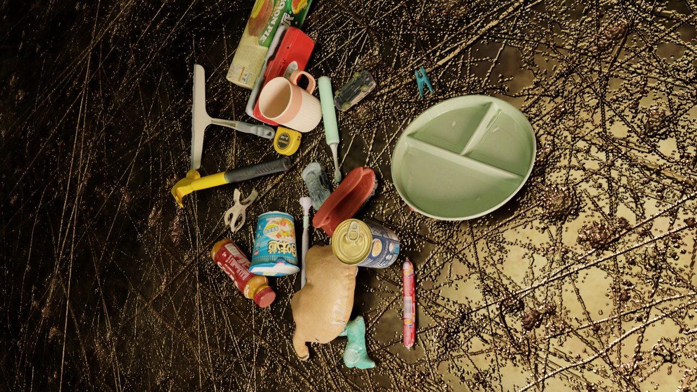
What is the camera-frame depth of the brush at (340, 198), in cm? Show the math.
Edge pixels: (372, 169), (321, 228)
Real size parallel to the image plane ~ 14.3 cm
Size in the image = sqrt((372 - 321)**2 + (228 - 169)**2) = 78 px
Focal length ~ 500 px
Distance from the camera = focal length * real size / size in the image = 500 * 14.3 / 78 = 91.7 cm
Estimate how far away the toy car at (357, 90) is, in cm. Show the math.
Edge pixels: (371, 74), (336, 108)
Real size parallel to the image plane ~ 9.4 cm
Size in the image = sqrt((371 - 336)**2 + (108 - 74)**2) = 49 px
Distance from the camera = focal length * real size / size in the image = 500 * 9.4 / 49 = 95.9 cm
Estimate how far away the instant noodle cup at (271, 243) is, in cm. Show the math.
Edge pixels: (274, 211), (274, 276)
Real size parallel to the image plane ~ 12.8 cm
Size in the image = 276 - 211 = 65 px
Distance from the camera = focal length * real size / size in the image = 500 * 12.8 / 65 = 98.5 cm
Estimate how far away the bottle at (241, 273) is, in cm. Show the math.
Edge pixels: (215, 243), (270, 304)
Real size parallel to the image plane ~ 16.9 cm
Size in the image = sqrt((270 - 215)**2 + (304 - 243)**2) = 82 px
Distance from the camera = focal length * real size / size in the image = 500 * 16.9 / 82 = 103.0 cm
